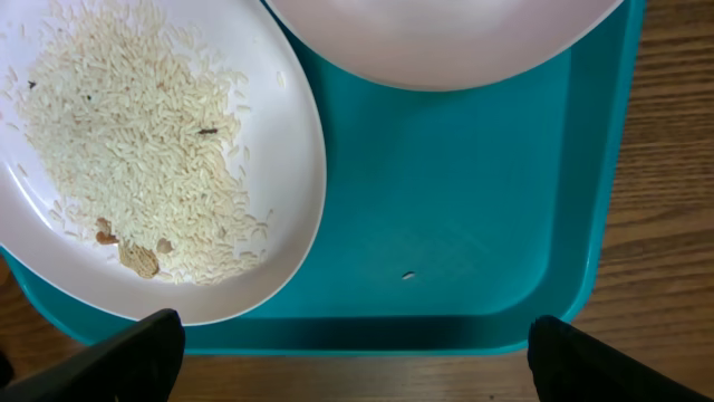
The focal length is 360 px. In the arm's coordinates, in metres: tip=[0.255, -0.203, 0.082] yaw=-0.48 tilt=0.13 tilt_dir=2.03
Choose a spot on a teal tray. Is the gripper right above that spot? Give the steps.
Teal tray: at (472, 171)
Spot straight below the gripper: (375, 205)
Offset right in the image: about 0.044 m
Offset up in the image: about 0.020 m
Image right, in the arm's axes = (cos(yaw), sin(yaw)) = (cos(-0.48), sin(-0.48)) = (0.887, -0.462)
Image up, in the arm's axes = (-sin(yaw), cos(yaw)) = (0.462, 0.887)
Move = offset right * image right + offset up * image up = 0.044 * (0.887, -0.462) + 0.020 * (0.462, 0.887) = (0.048, -0.003) m
Target = tip + move = (0.255, -0.203) + (0.048, -0.003) = (0.303, -0.206) m
Length of the move = sqrt(0.048^2 + (-0.003)^2) = 0.048 m
Lined up (within 0.02 m)? 0.048 >= 0.02, so no
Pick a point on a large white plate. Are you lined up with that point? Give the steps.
Large white plate: at (281, 132)
Spot straight below the gripper: (375, 205)
Offset right in the image: about -0.042 m
Offset up in the image: about 0.036 m
Image right, in the arm's axes = (cos(yaw), sin(yaw)) = (cos(-0.48), sin(-0.48)) = (0.887, -0.462)
Image up, in the arm's axes = (-sin(yaw), cos(yaw)) = (0.462, 0.887)
Move = offset right * image right + offset up * image up = -0.042 * (0.887, -0.462) + 0.036 * (0.462, 0.887) = (-0.021, 0.051) m
Target = tip + move = (0.255, -0.203) + (-0.021, 0.051) = (0.234, -0.152) m
Length of the move = sqrt((-0.021)^2 + 0.051^2) = 0.055 m
Lined up (within 0.02 m)? 0.055 >= 0.02, so no
